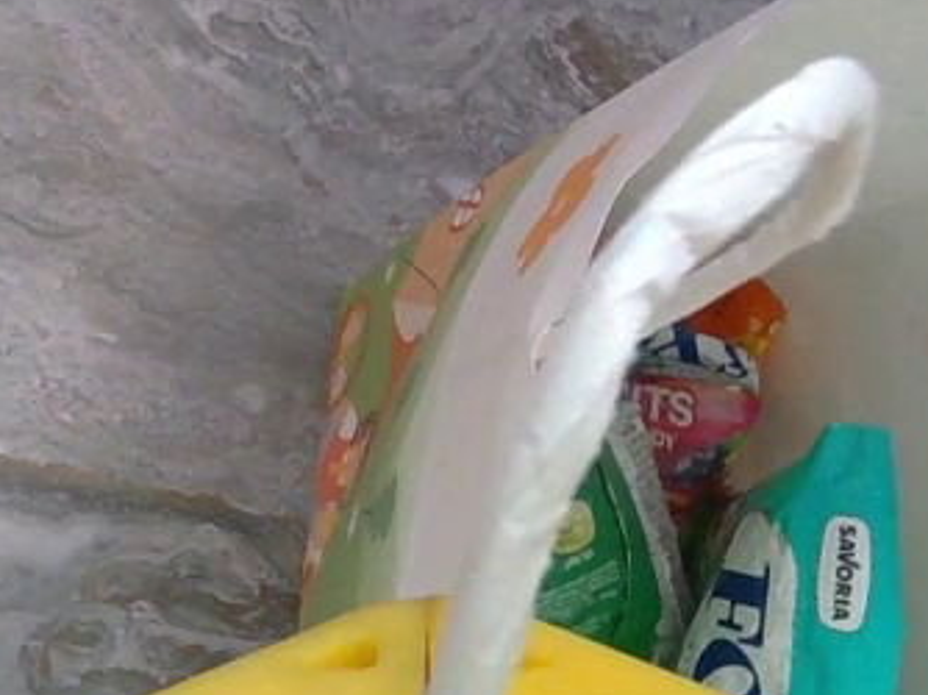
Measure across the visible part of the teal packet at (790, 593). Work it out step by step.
Actual size ≈ 4.5 cm
Edges: (700, 585), (902, 605)
Size in pixels = sqrt((902 - 700)^2 + (605 - 585)^2) = 203 px
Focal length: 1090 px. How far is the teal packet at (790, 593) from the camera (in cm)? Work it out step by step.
Depth = focal length * actual size / size in pixels = 1090 * 4.5 / 203 = 24.2 cm
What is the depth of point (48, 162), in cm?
37.7
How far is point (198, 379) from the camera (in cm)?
37.4
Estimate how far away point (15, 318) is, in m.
0.361
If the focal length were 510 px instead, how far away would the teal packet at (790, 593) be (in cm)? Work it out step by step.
Depth = focal length * actual size / size in pixels = 510 * 4.5 / 203 = 11.3 cm
